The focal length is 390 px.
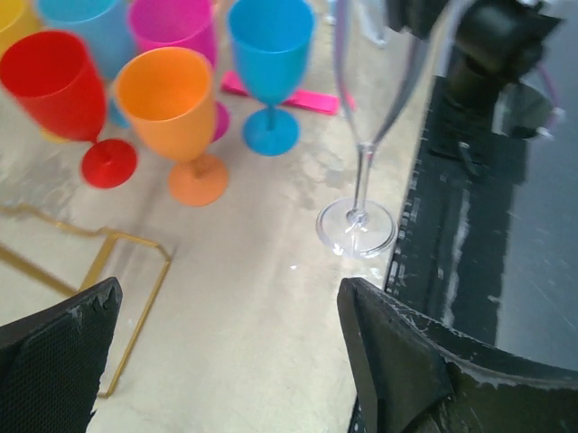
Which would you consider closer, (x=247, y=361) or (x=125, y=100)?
(x=125, y=100)

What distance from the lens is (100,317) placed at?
4.86 inches

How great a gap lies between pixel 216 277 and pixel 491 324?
28.5 centimetres

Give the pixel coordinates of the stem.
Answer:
[362,176]

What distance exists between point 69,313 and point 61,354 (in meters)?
0.011

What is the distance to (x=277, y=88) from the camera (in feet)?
1.250

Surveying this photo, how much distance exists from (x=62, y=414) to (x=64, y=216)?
40.8 centimetres

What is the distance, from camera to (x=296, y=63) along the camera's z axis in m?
0.358

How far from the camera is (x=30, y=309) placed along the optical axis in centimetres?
39.8

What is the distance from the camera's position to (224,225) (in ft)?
1.464

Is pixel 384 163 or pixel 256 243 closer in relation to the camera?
pixel 256 243

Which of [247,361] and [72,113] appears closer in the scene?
[72,113]

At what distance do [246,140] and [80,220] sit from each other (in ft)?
0.736

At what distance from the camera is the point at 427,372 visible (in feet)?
0.288

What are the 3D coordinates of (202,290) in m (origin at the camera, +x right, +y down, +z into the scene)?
(-0.094, 0.080, 0.414)

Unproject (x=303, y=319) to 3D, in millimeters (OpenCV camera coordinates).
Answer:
(14, 107, 404)

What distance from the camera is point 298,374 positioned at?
0.382 metres

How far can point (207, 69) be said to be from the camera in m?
0.332
